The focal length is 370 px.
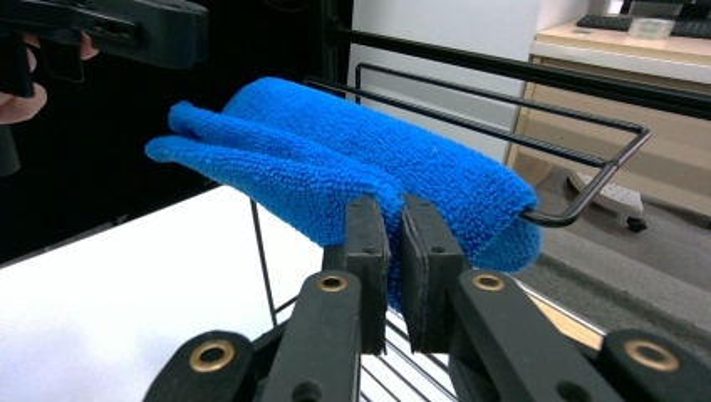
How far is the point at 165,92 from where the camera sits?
128.1cm

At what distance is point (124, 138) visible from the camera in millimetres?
1261

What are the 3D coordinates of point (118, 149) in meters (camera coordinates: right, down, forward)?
(-0.826, -0.183, 1.266)

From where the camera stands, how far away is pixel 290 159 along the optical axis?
0.492 ft

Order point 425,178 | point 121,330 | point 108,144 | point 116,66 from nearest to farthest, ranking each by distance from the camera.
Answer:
point 425,178 < point 121,330 < point 116,66 < point 108,144

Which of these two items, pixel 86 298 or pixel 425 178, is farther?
pixel 86 298

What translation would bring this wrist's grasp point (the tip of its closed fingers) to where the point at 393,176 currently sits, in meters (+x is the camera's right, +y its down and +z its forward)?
(0.006, -0.018, 0.027)

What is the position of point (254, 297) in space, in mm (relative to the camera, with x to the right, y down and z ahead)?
(-117, 111, 424)

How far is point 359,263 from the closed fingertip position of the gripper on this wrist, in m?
0.037

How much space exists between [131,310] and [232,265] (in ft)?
0.390

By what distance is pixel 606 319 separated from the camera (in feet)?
3.674

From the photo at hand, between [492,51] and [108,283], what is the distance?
128.2 cm

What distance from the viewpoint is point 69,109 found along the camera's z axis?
1.105m

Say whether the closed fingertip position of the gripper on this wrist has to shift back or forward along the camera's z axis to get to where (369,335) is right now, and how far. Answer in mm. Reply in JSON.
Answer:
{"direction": "back", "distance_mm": 33}

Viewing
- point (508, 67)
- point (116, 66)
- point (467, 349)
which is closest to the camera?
point (467, 349)

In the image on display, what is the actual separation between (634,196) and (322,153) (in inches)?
68.72

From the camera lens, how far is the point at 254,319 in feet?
1.308

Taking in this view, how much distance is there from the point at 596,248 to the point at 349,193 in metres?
1.569

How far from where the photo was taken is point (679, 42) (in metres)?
1.000

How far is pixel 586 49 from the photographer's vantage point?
103.9cm

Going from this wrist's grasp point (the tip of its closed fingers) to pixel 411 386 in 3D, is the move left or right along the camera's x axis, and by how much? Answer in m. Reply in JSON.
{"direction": "right", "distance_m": 0.045}

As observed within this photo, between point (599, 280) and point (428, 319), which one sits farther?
point (599, 280)

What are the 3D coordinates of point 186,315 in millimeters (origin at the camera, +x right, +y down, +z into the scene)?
(-185, 126, 401)

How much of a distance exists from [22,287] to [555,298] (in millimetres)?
1317

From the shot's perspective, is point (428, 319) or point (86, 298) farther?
point (86, 298)

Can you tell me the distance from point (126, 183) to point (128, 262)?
41.32 inches

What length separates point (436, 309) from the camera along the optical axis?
80 millimetres
